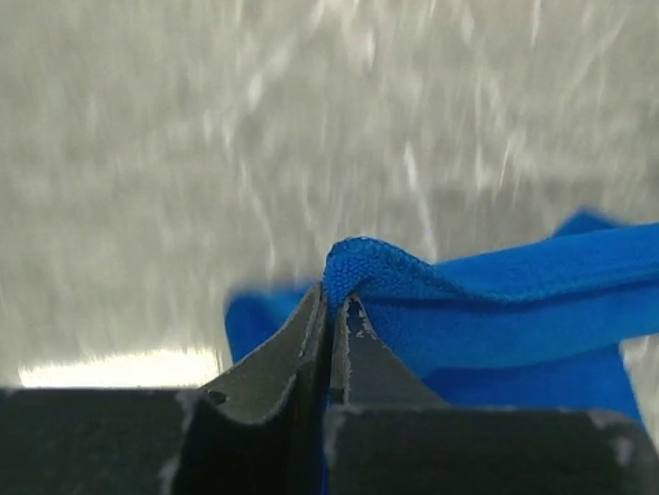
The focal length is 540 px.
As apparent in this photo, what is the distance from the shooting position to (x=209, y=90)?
0.413 meters

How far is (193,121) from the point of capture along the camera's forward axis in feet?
1.324

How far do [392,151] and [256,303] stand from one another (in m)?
0.163

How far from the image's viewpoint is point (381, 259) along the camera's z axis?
0.494 feet

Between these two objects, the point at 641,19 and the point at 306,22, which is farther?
the point at 641,19

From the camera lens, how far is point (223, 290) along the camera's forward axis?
1.231ft

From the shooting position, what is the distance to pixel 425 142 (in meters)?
0.437

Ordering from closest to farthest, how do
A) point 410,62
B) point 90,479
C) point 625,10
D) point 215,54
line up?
point 90,479 → point 215,54 → point 410,62 → point 625,10

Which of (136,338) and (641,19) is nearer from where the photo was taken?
(136,338)

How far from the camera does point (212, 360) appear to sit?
1.187 ft

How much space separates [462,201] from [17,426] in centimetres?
41.8

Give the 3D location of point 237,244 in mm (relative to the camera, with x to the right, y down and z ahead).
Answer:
(-65, -3, 386)

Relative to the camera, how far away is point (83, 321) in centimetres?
35.4

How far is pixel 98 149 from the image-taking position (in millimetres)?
385

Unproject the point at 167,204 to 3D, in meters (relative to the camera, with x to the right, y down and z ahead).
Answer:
(-0.114, -0.031, 0.383)

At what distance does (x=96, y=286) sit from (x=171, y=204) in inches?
2.90

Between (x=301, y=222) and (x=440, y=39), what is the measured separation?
0.215 meters

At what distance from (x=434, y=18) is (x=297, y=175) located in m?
0.202

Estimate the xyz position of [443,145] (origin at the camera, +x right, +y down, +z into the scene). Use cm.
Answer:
(9.5, -8.5, 44.0)

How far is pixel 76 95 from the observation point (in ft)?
1.286

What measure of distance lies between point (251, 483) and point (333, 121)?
39.2 centimetres

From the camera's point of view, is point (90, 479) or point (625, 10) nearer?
point (90, 479)

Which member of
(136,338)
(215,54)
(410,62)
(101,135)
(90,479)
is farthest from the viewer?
(410,62)
